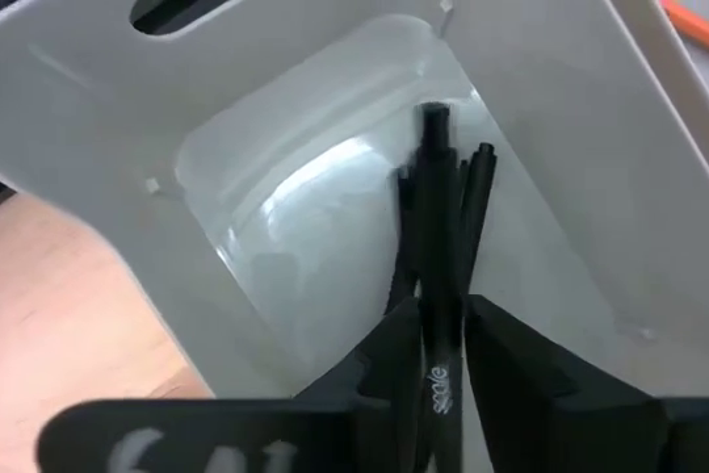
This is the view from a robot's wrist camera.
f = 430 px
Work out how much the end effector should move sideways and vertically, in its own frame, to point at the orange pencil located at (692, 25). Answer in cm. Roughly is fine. Right: 11cm, up: 8cm
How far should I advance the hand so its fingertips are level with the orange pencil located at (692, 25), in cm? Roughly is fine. Around 10cm
